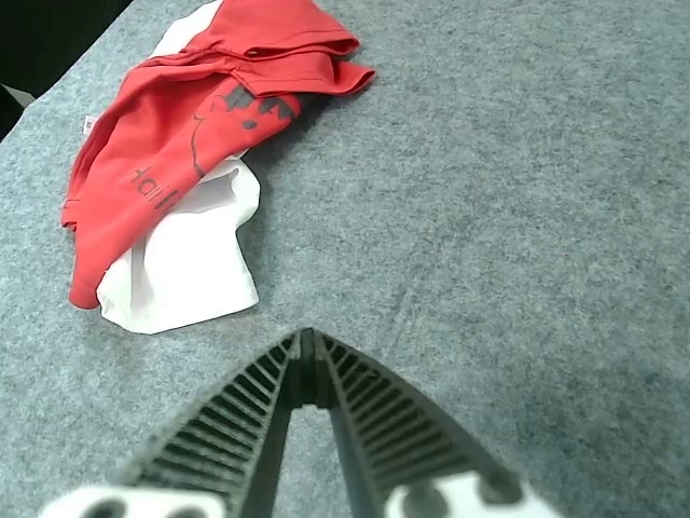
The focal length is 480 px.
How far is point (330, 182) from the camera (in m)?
0.338
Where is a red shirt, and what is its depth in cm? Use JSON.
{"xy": [204, 119], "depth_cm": 33.3}
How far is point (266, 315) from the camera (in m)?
0.299
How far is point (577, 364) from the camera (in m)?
0.256
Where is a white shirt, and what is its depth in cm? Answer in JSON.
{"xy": [190, 264], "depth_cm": 29.8}
